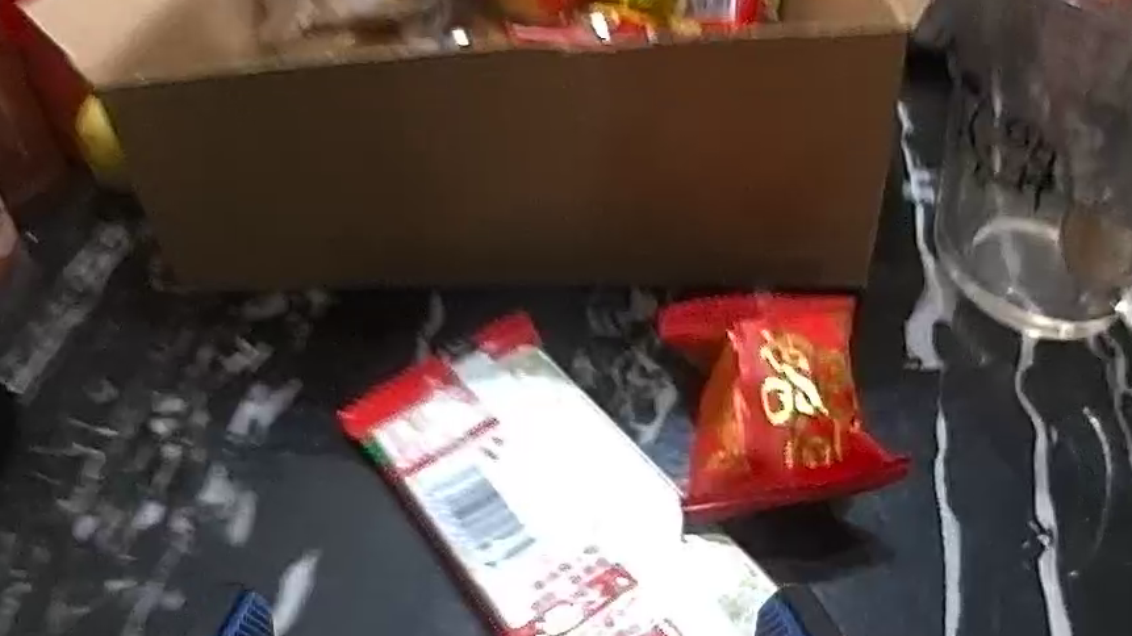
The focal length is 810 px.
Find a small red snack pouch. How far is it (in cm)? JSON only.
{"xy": [782, 400], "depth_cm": 17.4}
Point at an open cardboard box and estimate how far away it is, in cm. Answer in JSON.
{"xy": [519, 176], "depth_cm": 21.7}
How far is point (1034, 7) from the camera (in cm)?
14.7
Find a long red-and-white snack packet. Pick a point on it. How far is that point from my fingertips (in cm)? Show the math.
Where the fingertips would meet: pixel (523, 598), depth ≈ 12.9 cm
Long red-and-white snack packet: pixel (585, 584), depth ≈ 17.2 cm
Ahead = object depth - fingertip depth = 17.2 - 12.9 = 4.3 cm
Right of the fingertips ≈ 1.4 cm
Down from the fingertips ≈ 0.9 cm
Straight-line distance = √(ahead² + right² + down²) = √(4.3² + 1.4² + 0.9²) = 4.6 cm
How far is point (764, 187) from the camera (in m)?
0.210
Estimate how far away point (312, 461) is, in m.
0.217
